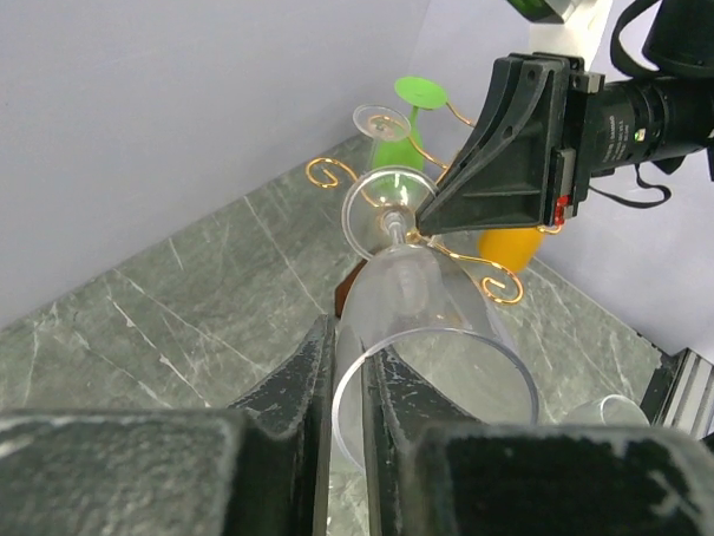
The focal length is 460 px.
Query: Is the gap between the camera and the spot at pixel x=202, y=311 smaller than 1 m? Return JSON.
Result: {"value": true}
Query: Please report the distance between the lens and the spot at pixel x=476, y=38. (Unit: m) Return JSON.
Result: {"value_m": 0.778}
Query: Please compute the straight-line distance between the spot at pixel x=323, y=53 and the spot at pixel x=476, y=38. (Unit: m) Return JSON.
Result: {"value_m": 0.267}
